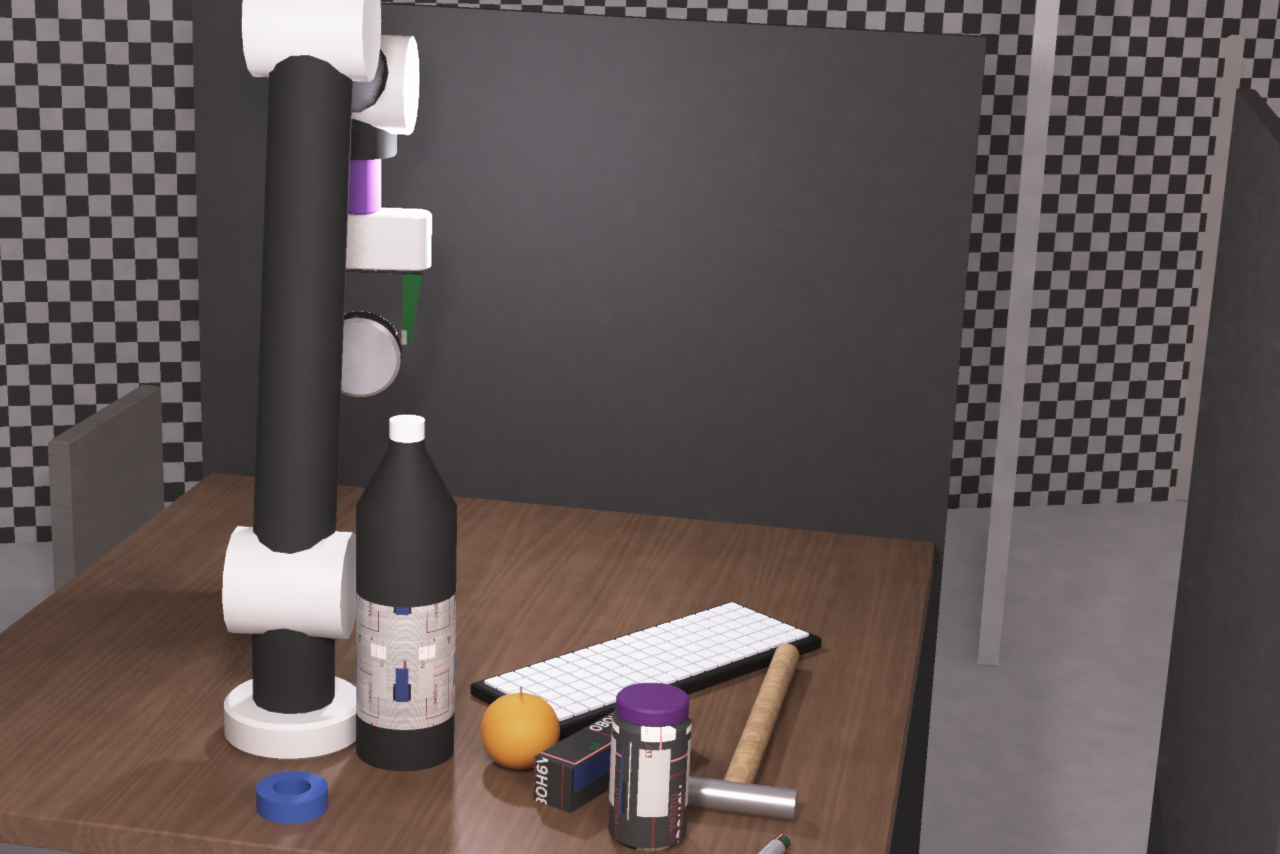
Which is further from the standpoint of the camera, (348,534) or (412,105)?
(412,105)

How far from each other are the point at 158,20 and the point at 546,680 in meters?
2.29

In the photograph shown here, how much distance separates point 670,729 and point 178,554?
0.86m

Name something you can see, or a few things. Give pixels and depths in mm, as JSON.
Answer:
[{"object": "bottle", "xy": [405, 608], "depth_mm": 1787}, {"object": "hammer", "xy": [751, 754], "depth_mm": 1834}]

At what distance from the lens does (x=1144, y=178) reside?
4.41 meters

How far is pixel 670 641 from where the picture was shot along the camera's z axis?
2.10 metres

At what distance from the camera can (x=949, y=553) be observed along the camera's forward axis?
4.25 metres

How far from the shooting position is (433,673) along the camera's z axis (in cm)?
181.5

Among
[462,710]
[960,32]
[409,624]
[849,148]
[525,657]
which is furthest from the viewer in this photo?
[960,32]

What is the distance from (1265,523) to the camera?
1.74 meters

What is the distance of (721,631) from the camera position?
2130 mm

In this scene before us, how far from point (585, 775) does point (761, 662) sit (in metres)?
0.35

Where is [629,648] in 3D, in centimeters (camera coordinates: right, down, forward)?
(-1.1, 22.2, 207.7)

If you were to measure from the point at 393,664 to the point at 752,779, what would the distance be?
329 mm

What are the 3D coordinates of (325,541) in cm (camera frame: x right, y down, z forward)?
(-27.8, 10.1, 183.0)

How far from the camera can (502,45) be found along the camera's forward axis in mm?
2410

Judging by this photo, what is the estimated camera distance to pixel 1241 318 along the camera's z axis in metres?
2.04

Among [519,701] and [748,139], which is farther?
[748,139]
